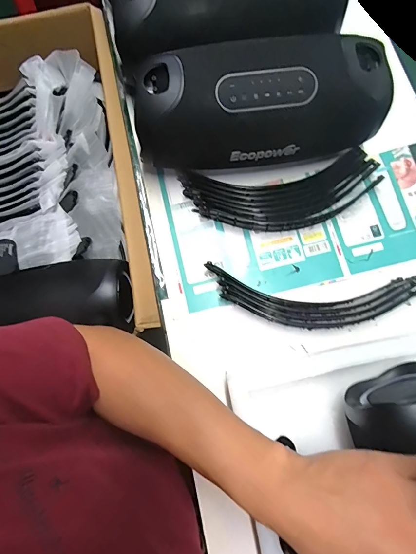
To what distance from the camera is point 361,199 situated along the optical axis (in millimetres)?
454

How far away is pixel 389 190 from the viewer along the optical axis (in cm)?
45.2

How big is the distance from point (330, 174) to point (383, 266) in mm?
137

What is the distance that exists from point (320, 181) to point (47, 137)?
469 mm

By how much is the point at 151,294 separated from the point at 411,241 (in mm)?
355

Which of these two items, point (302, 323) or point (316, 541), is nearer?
point (316, 541)

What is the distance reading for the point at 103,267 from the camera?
48.1 cm

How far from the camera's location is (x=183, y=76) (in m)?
0.353

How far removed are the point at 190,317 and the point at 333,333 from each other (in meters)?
0.180

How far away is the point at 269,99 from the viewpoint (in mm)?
353

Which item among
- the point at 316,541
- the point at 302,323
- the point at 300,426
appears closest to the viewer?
the point at 316,541

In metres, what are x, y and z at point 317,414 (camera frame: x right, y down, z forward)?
(0.124, 0.155, 0.377)

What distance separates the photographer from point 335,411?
1.237ft

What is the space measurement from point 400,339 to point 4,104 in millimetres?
752

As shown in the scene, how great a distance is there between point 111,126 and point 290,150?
29.2 centimetres

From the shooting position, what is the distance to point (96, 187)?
0.549m

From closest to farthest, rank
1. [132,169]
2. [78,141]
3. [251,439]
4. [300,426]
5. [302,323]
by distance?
1. [251,439]
2. [300,426]
3. [302,323]
4. [132,169]
5. [78,141]

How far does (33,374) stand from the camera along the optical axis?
261 mm

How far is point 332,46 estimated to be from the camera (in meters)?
0.360

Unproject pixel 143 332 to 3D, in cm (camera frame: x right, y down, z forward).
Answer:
(-8.8, 7.6, 45.5)

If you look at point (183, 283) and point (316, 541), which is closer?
point (316, 541)

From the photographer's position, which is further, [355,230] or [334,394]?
[355,230]

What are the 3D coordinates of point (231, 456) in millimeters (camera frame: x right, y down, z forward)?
(20, 150, 279)
